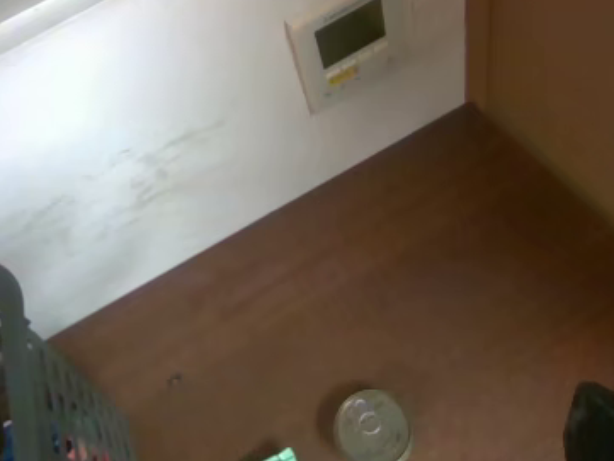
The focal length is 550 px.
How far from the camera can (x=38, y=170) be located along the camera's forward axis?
528 millimetres

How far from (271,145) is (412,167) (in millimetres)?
204

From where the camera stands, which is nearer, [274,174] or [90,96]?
[90,96]

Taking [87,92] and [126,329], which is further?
[126,329]

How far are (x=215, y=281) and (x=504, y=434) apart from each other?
0.373 m

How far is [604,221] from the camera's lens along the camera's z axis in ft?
2.114

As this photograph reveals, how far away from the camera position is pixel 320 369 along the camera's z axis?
0.620 meters

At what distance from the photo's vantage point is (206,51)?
1.707 ft

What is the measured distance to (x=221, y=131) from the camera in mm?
602

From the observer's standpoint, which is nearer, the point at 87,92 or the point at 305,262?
the point at 87,92

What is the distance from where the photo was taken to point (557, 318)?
0.598 meters

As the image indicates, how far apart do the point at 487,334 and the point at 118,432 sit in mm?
399

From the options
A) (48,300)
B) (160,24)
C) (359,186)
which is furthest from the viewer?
(359,186)

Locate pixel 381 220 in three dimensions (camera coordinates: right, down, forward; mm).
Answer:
(94, -13, 707)

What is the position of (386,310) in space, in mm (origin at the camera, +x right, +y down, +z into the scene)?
(91, 91, 641)

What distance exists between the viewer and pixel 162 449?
60.7 centimetres

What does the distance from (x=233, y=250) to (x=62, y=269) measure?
211mm

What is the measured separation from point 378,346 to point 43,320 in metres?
0.418

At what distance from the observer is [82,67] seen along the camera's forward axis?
18.55 inches

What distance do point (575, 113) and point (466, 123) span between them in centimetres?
18.4

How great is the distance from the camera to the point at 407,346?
2.016 feet

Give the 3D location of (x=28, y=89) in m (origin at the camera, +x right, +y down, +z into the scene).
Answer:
(-0.241, -0.122, 0.462)

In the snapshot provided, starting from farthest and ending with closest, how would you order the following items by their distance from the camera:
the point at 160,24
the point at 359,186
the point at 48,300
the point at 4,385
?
the point at 359,186 → the point at 48,300 → the point at 4,385 → the point at 160,24
